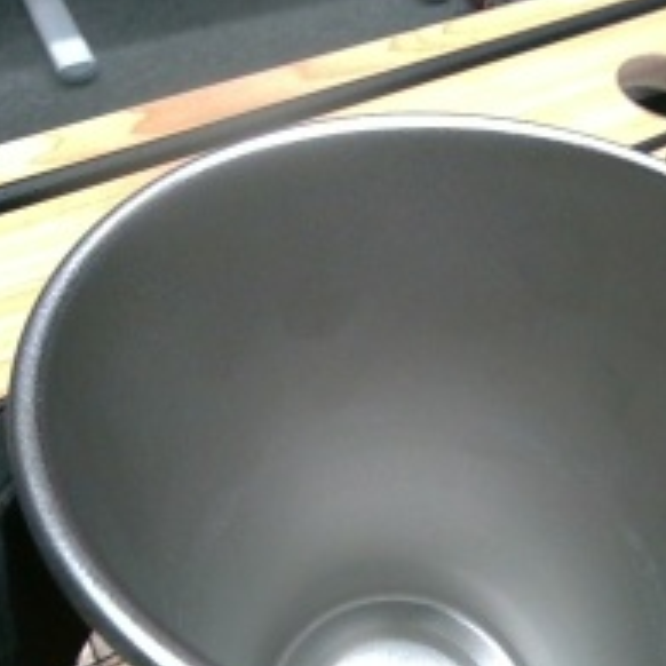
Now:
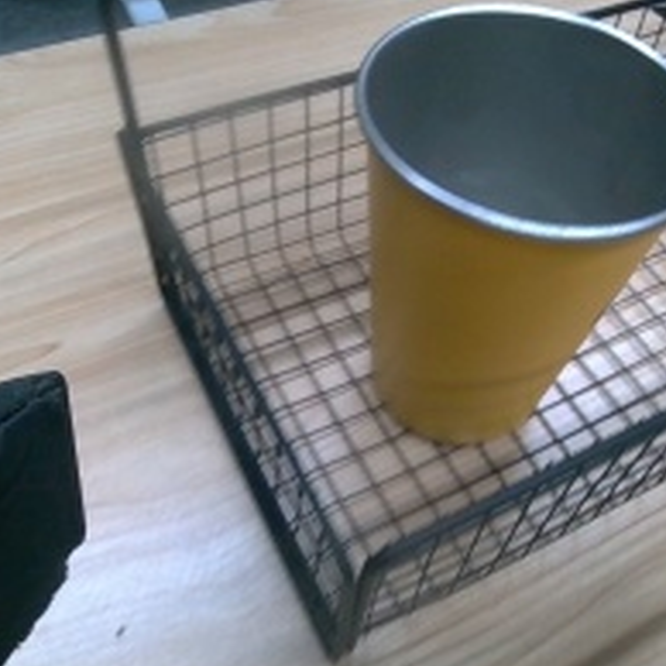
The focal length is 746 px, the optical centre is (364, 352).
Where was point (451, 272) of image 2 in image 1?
out of view
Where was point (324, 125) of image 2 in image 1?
hidden
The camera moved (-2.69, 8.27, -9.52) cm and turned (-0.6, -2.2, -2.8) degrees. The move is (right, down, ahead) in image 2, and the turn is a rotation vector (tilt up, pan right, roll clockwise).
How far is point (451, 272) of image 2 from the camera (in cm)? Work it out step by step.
Same point in image 1: out of view, so can't triangulate
Depth ≈ 16.8 cm
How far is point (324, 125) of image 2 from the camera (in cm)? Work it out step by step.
Same point in image 1: hidden, so can't triangulate
Depth ≈ 34.4 cm
